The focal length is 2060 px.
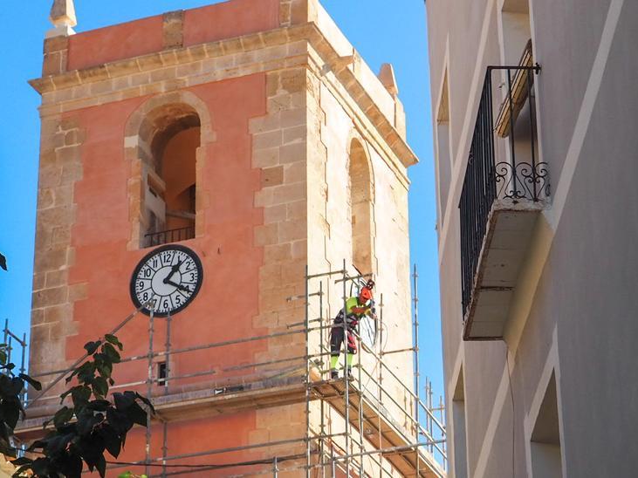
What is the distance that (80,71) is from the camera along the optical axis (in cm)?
2835

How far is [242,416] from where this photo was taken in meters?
25.0

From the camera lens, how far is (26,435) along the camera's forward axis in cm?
2513

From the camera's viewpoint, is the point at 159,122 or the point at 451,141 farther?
the point at 159,122

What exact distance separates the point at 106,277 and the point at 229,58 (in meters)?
3.41

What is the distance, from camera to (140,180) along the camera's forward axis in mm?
27466

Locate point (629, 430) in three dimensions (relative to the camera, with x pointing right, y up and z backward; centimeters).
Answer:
(110, -68, -735)

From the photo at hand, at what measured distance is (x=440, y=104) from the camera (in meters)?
14.9

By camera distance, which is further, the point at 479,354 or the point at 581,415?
the point at 479,354

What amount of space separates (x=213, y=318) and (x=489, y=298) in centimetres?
1571

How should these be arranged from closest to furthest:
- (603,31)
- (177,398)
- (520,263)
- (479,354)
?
(603,31)
(520,263)
(479,354)
(177,398)

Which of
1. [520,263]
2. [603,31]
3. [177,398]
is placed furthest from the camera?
[177,398]

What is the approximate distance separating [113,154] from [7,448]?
1908 centimetres

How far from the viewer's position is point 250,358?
25379mm

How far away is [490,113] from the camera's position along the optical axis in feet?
33.5

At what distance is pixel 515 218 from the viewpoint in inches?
369

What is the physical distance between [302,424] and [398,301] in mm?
4747

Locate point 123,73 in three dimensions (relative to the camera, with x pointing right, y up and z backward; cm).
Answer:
(-268, 227, -2817)

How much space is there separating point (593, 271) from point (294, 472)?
16566 mm

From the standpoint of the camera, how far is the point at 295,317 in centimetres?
2540

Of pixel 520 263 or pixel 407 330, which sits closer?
pixel 520 263

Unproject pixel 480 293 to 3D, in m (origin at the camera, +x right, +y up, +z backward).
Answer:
(0.80, -0.27, -10.32)

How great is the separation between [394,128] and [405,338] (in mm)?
3120
